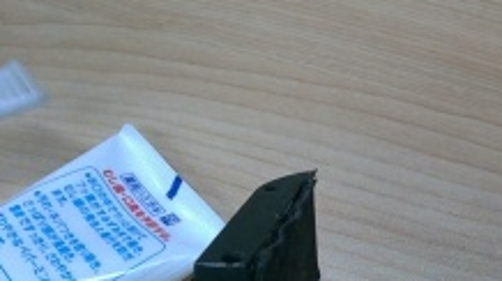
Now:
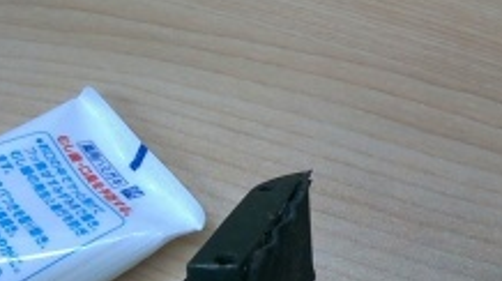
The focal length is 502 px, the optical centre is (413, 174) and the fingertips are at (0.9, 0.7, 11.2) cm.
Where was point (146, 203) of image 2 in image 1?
[182, 229]
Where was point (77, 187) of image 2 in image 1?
[121, 216]
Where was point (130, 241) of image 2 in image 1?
[171, 263]
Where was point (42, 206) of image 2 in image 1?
[93, 234]
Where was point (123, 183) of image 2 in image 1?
[161, 210]
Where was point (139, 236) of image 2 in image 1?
[178, 259]
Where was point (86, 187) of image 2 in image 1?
[129, 216]
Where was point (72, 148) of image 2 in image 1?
[116, 180]
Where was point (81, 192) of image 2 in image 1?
[126, 220]
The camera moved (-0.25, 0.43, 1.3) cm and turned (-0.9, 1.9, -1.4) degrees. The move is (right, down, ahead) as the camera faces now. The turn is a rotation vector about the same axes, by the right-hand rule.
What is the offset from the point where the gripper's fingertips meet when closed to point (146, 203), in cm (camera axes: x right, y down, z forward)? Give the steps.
Same point in image 1: (182, 229)
Lens distortion: small
Without the rotation = (182, 229) rotated by (0.9, -1.9, 1.4) degrees = (161, 216)
Parallax in x = 161 − 146 = 15 px
Pixels from centre = 161 − 413 = -252 px
Depth = (focal length × move right − pixels from centre × move ahead) / parallax = (502 × (-0.25) − (-252) × 1.3) / 15 = (-125.5 − (-327.6)) / 15 = 202.1 / 15 = 13.5 cm
Right of the camera = (x − centre x) × depth / focal length = (146 − 413) × 13.5 / 502 = -7.2 cm
Down from the camera = (y − centre y) × depth / focal length = (203 − 174) × 13.5 / 502 = 0.8 cm
Offset = (right, down, depth) − fingertips = (-7.2, 0.8, 13.5) − (0.9, 0.7, 11.2) = (-8.1, 0.1, 2.3) cm
Is that point where the fingertips would close? no
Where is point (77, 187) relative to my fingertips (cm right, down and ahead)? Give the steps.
Same point in image 1: (121, 216)
Lens distortion: small
Without the rotation = (121, 216) rotated by (0.9, -1.9, 1.4) degrees = (98, 201)
Parallax in x = 98 − 77 = 21 px
Pixels from centre = 98 − 413 = -315 px
Depth = (focal length × move right − pixels from centre × move ahead) / parallax = (502 × (-0.25) − (-315) × 1.3) / 21 = (-125.5 − (-409.5)) / 21 = 284 / 21 = 13.5 cm
Right of the camera = (x − centre x) × depth / focal length = (77 − 413) × 13.5 / 502 = -9.0 cm
Down from the camera = (y − centre y) × depth / focal length = (187 − 174) × 13.5 / 502 = 0.3 cm
Offset = (right, down, depth) − fingertips = (-9.0, 0.3, 13.5) − (0.9, 0.7, 11.2) = (-9.9, -0.4, 2.3) cm
Is that point where the fingertips would close? no
